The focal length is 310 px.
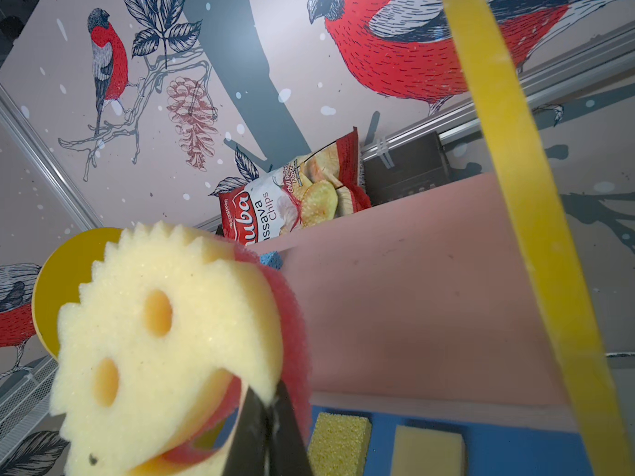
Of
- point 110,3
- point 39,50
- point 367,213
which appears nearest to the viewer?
point 367,213

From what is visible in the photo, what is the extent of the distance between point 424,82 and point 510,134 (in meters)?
0.39

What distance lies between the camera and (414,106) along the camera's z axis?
1.514 feet

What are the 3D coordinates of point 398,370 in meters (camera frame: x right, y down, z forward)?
(0.039, 0.062, 0.168)

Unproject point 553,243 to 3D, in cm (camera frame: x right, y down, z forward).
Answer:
(6.6, 0.1, 10.0)

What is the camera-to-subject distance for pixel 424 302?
7.81 inches

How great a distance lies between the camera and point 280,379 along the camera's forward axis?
8.8cm

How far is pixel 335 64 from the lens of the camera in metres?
0.46

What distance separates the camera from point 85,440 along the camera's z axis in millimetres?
104

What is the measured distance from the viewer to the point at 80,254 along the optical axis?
399mm

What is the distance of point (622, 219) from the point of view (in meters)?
0.48

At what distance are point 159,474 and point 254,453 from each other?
5.3cm

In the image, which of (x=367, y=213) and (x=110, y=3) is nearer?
(x=367, y=213)

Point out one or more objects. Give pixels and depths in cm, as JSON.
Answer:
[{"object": "smiley sponge", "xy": [162, 353], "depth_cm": 9.8}]

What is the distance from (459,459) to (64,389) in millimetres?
376

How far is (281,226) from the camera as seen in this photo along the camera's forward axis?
47.1 centimetres

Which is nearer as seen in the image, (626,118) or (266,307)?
(266,307)

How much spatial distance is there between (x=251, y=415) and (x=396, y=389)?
10.1 cm
